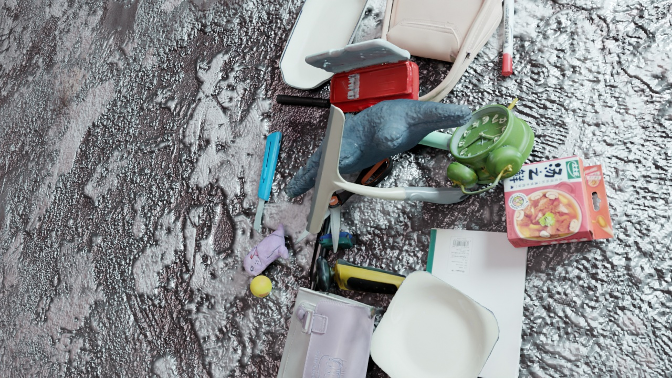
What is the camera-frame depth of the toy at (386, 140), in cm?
78.7
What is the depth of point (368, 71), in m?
0.785
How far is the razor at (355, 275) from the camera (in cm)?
79.1
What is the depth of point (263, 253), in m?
0.894
